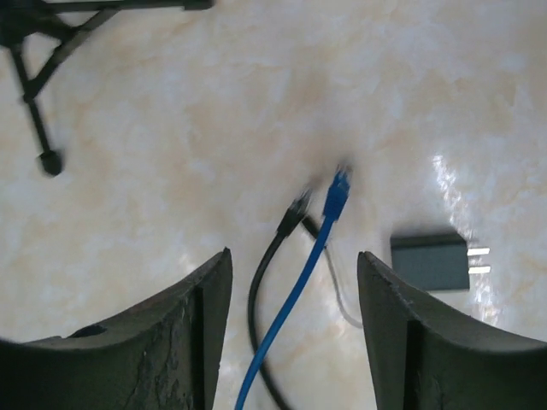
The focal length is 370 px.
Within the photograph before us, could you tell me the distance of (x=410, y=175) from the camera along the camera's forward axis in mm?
253

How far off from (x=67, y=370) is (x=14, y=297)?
391mm

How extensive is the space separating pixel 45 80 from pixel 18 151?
87 millimetres

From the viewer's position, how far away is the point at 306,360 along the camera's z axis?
295 mm

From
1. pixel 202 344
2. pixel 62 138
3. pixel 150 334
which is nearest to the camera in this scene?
pixel 150 334

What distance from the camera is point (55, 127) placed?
325 millimetres

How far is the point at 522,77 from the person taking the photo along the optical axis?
225mm

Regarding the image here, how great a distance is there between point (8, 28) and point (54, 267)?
0.200 m

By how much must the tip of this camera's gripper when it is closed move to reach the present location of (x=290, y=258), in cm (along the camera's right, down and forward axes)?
(0.5, 2.0, 13.7)

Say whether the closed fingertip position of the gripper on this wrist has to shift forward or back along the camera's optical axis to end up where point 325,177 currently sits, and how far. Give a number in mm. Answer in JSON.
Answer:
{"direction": "forward", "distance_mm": 121}

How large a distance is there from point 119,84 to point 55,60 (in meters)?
0.045

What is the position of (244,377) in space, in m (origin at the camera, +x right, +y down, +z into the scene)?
(-0.022, 0.139, 0.297)

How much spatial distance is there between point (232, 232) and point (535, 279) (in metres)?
0.223

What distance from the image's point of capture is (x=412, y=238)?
9.88 inches

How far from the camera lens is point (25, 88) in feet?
0.894

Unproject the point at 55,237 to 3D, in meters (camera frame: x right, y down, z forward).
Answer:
(-0.192, 0.029, 0.342)

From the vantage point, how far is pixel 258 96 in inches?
10.78

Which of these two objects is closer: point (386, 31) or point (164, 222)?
point (386, 31)

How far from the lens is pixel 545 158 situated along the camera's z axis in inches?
8.96

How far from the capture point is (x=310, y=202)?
273 mm

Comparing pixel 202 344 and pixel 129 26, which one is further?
pixel 129 26

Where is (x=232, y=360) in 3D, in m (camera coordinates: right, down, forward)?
(-0.034, 0.131, 0.313)

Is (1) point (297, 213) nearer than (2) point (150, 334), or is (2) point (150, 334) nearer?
(2) point (150, 334)

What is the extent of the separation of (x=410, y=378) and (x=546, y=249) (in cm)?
22.3

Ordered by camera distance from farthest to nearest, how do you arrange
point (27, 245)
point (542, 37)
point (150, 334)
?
point (27, 245)
point (542, 37)
point (150, 334)

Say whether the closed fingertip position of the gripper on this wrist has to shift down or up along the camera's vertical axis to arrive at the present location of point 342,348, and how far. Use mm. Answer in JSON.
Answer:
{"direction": "down", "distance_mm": 91}

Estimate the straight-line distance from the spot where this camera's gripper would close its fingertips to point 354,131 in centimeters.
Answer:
14.1
